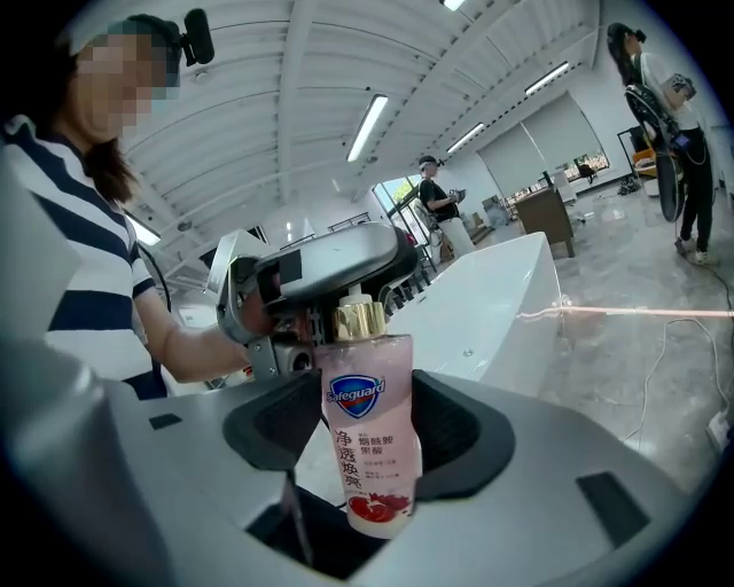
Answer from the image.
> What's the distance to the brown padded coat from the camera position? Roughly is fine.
No brown padded coat in this image.
> Find a blue shield. Give the pixel, then the depth in cm.
(357, 398), 8 cm
> So how far away from us is the surface at (416, 320) in this picture? Roughly is fine.
93 cm.
> Please tell me the depth of the surface at (318, 169) as seen from the camera. Roughly is fine.
277 cm.
